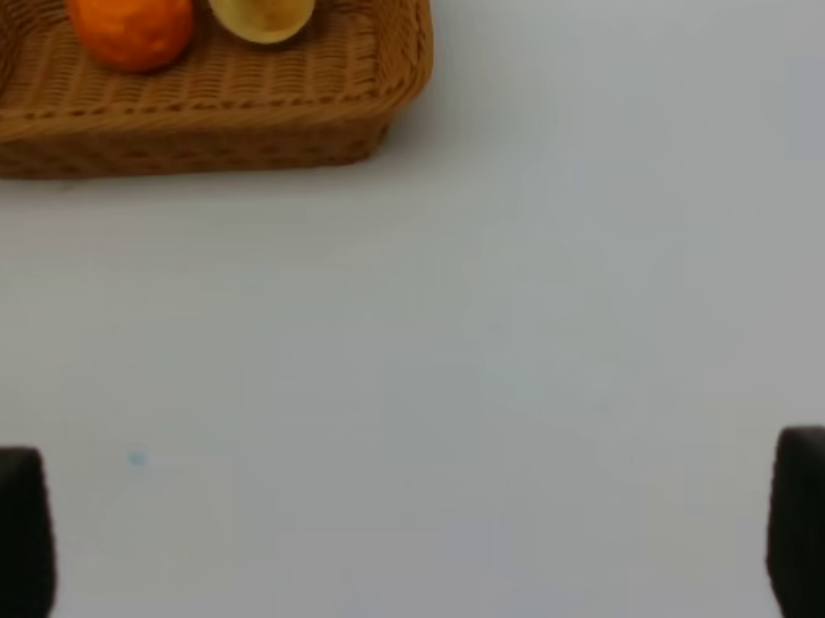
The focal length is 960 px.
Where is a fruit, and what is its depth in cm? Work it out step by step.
Location: (132, 19)
Edges: (70, 11), (191, 11)
Span in pixels = 191 - 70 = 121 px
Real span ≈ 6.8 cm
Depth = focal length × real span / span in pixels = 960 × 6.8 / 121 = 54.0 cm
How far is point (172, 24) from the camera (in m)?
0.56
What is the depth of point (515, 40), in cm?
61.3
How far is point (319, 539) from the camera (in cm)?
38.2
